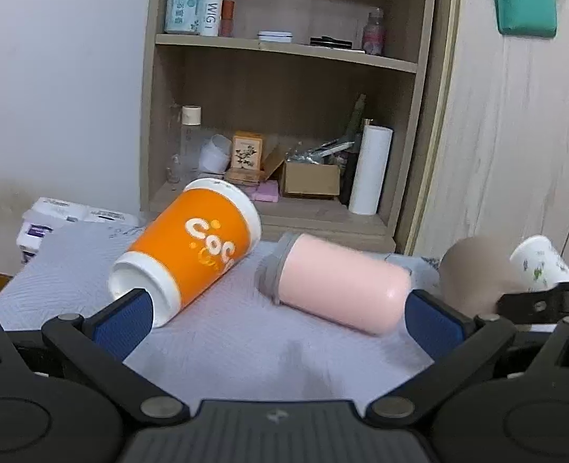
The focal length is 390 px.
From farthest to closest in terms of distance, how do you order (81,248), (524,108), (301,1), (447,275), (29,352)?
(301,1) → (524,108) → (81,248) → (447,275) → (29,352)

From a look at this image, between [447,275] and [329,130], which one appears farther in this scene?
[329,130]

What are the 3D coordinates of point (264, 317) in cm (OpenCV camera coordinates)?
(-1.6, 7.2, 32.7)

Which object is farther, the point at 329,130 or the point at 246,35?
the point at 329,130

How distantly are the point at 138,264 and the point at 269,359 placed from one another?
118 millimetres

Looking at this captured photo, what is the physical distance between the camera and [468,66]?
0.562 meters

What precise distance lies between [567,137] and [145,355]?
79.0 cm

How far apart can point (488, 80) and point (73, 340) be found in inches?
27.20

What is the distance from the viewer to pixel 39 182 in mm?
1049

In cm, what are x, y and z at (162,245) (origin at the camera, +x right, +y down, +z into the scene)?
(-9.1, 1.1, 28.6)

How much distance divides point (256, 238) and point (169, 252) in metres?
0.110

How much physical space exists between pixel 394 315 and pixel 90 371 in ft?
0.878

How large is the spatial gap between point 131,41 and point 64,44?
21.0cm

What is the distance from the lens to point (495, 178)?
64.6cm

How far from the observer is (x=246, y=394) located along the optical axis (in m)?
0.246

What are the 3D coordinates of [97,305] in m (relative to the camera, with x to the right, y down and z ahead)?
(-0.156, 0.064, 0.300)

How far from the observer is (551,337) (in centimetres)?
7.7

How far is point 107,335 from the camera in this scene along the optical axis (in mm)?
104

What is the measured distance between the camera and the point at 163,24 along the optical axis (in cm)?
59.9

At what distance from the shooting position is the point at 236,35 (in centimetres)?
84.1

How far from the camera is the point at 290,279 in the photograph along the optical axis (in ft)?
1.041

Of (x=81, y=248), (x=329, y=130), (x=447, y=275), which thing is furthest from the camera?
(x=329, y=130)
